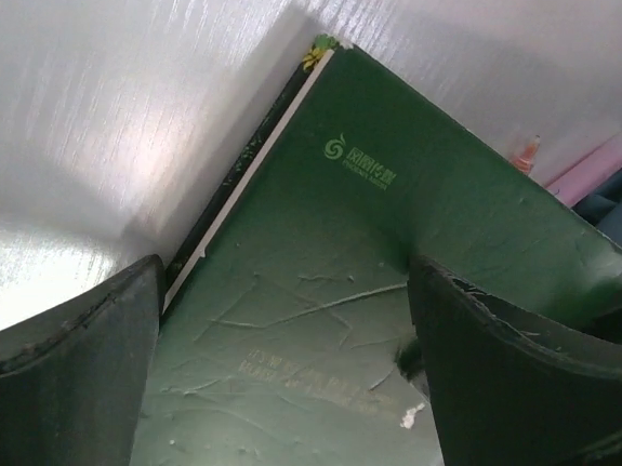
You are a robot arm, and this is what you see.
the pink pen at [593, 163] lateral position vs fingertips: right 18.3 cm
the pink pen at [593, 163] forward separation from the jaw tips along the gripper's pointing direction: 11.4 cm
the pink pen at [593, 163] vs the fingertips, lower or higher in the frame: higher
